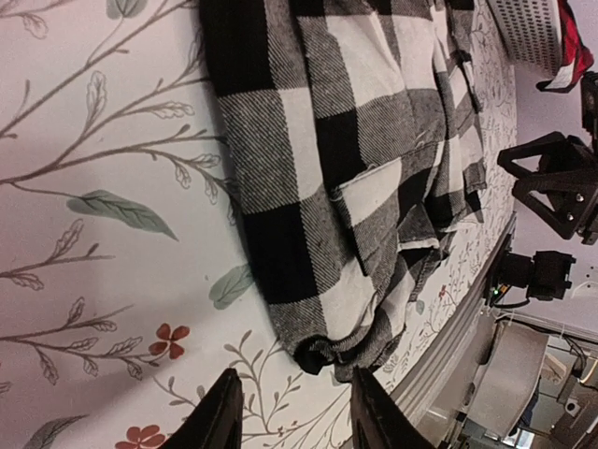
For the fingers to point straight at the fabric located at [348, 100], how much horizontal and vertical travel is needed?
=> Right 1.9 cm, up 7.9 cm
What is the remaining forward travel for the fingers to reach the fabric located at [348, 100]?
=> 5.7 cm
